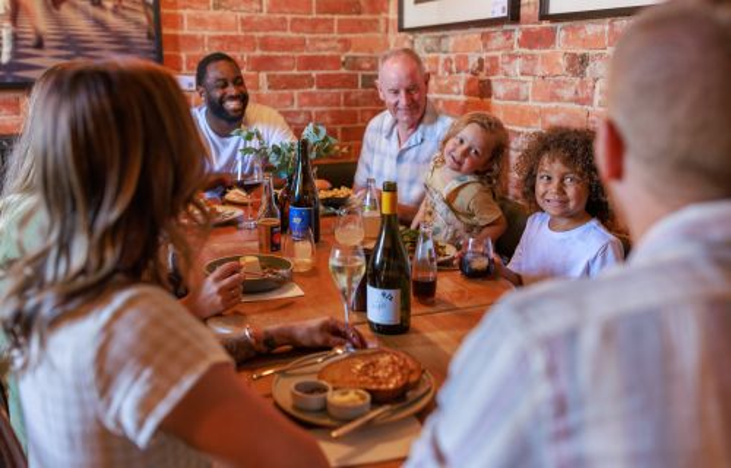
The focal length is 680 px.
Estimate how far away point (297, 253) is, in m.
1.834
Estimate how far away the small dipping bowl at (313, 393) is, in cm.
107.6
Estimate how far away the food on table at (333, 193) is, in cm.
253.9
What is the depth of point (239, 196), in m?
2.574
